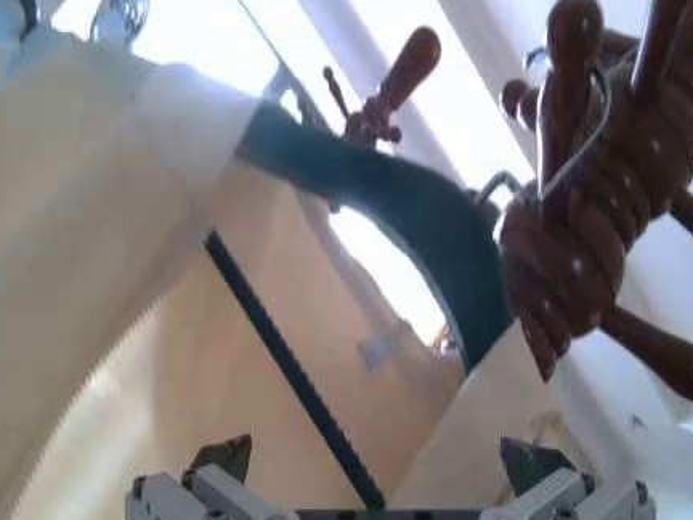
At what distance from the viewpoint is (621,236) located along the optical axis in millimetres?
357

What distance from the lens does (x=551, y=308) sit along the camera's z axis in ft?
1.150

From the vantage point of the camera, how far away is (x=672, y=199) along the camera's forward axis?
0.366m

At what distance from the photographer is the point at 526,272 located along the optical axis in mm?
352
